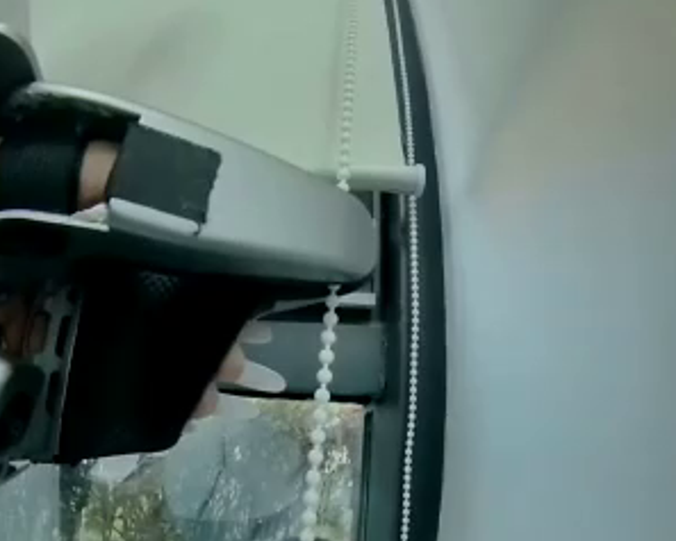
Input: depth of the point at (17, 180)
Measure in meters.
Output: It's about 0.075 m away.
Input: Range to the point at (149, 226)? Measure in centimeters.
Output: I'd say 8.2 cm.
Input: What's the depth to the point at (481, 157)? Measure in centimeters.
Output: About 21.4 cm from the camera.
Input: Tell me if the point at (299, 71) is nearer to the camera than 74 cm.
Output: yes
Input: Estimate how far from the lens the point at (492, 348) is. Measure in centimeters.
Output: Its depth is about 18.0 cm.
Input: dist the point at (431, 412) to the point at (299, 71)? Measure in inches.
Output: My estimate is 12.2 in.
